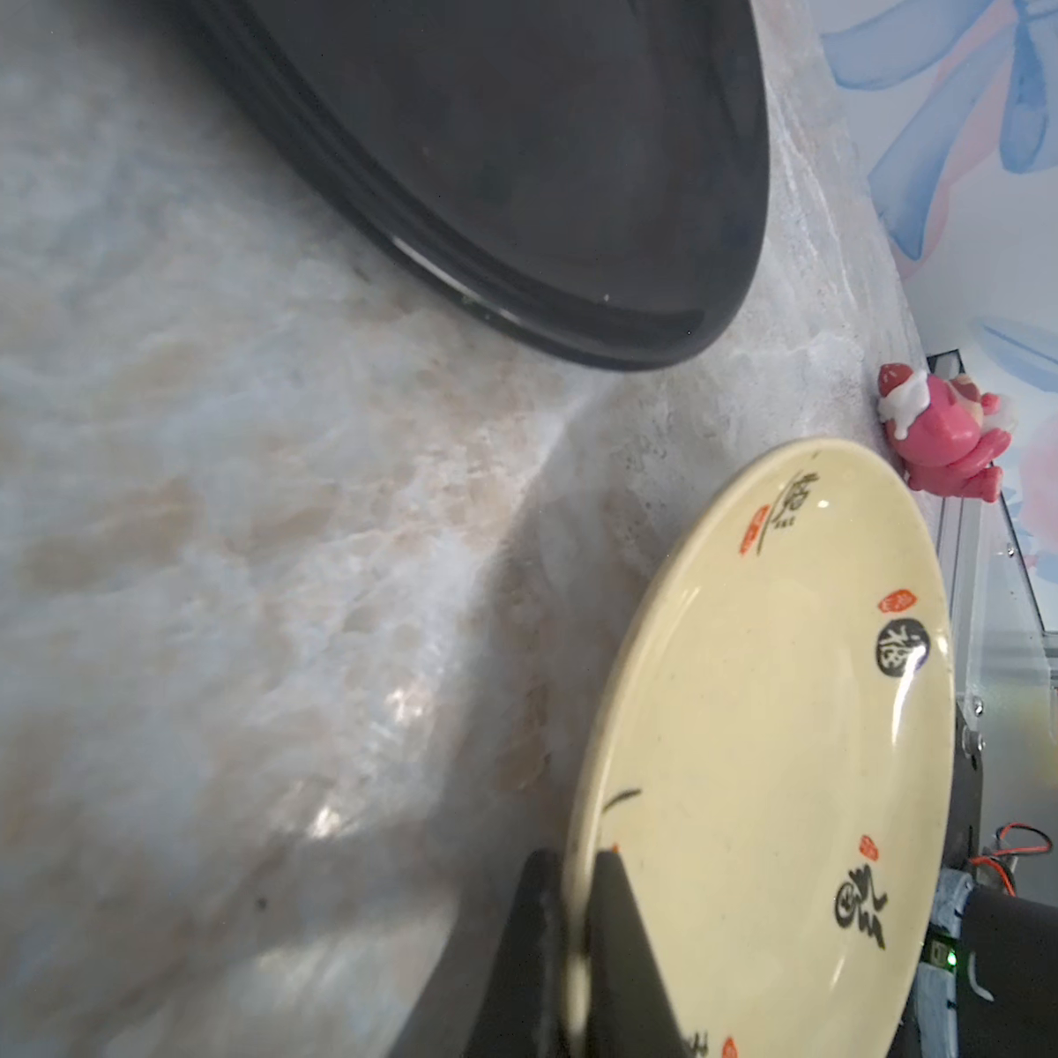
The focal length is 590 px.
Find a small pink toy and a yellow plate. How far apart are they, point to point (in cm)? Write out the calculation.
Small pink toy: at (945, 424), depth ≈ 23.1 cm
Yellow plate: at (763, 787), depth ≈ 14.9 cm
Offset across the image ≈ 13.9 cm
Depth offset = 23.1 − 14.9 = 8.2 cm
Total distance = √(offset across the image² + depth offset²) = √(13.9² + 8.2²) = 16.1 cm
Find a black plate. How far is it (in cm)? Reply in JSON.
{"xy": [534, 141], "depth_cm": 10.4}
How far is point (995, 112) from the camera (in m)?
0.28
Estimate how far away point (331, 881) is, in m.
0.08
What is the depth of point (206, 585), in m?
0.07
